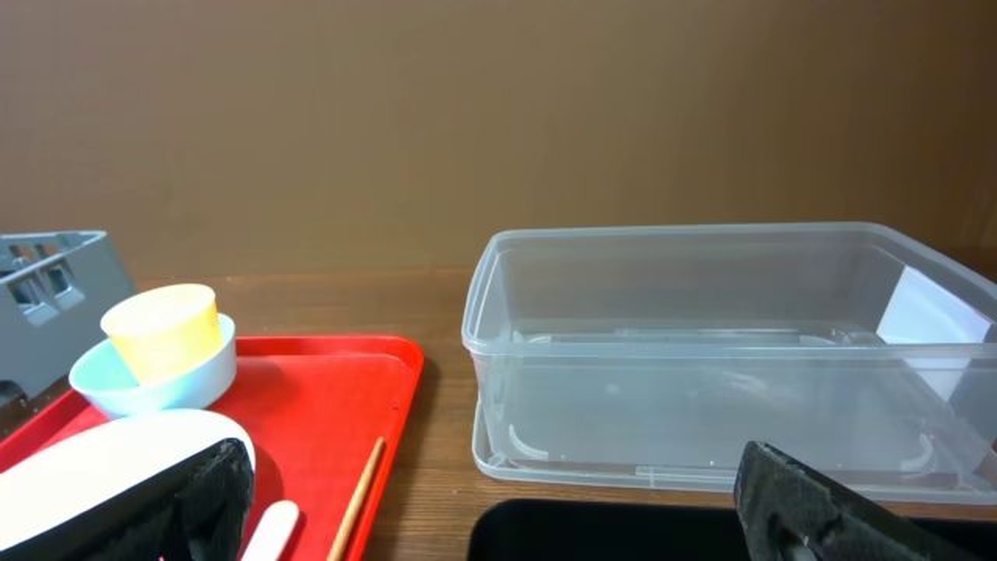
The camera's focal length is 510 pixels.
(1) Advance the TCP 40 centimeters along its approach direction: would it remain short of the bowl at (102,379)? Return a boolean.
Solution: False
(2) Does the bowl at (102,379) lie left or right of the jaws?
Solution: Confirmed: left.
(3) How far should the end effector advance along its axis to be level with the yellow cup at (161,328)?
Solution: Still 239 millimeters.
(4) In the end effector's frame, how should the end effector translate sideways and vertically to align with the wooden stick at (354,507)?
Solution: Shift 87 millimeters to the left and 184 millimeters down.
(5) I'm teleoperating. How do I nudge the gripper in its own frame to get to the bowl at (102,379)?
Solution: In gripper coordinates, the offset from the fingertips to the bowl at (102,379) is 306 millimeters to the left, 161 millimeters down and 247 millimeters forward.
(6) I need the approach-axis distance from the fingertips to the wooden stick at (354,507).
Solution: 150 millimeters.
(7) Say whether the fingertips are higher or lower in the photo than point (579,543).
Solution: In the photo, the fingertips appear higher than point (579,543).
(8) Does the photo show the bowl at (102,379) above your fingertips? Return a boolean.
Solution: True.
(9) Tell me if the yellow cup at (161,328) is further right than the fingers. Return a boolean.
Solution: False
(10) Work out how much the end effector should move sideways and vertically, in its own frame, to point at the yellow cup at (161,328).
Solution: The alignment correction needed for the yellow cup at (161,328) in gripper coordinates is 241 millimeters to the left and 111 millimeters down.
